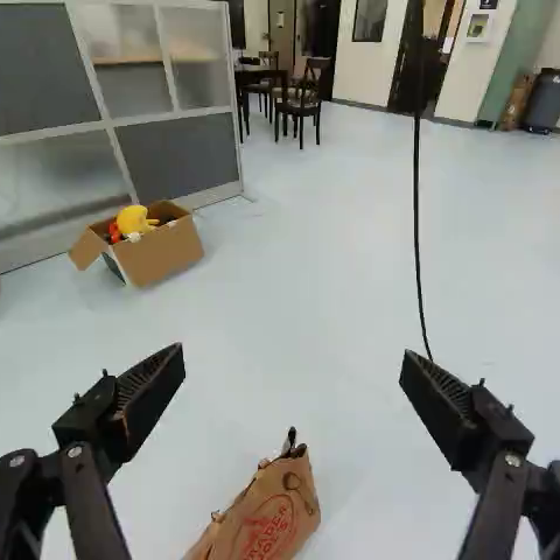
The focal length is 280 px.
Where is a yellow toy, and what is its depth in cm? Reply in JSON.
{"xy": [132, 221], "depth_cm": 143.9}
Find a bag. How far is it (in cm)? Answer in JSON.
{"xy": [270, 522], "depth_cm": 64.5}
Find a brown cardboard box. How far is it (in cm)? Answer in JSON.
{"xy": [523, 84], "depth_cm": 455.0}
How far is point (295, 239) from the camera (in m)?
2.077
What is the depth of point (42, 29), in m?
1.312
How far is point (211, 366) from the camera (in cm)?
123.4
